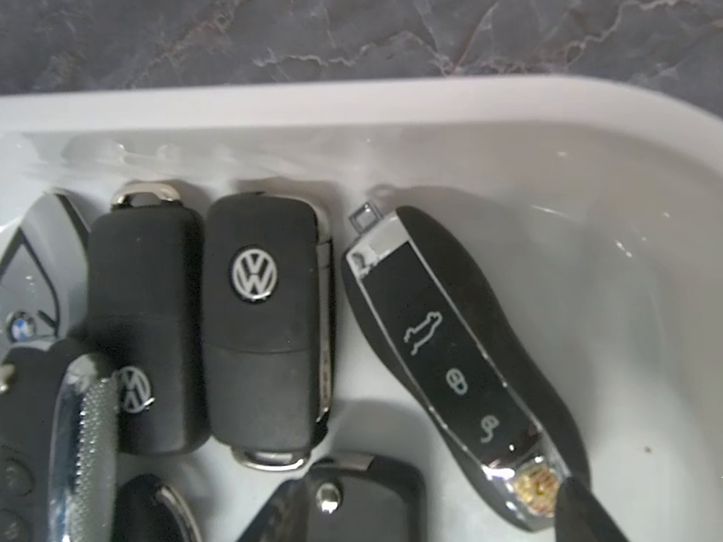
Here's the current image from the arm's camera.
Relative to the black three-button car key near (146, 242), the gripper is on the right.
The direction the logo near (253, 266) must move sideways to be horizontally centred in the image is right.
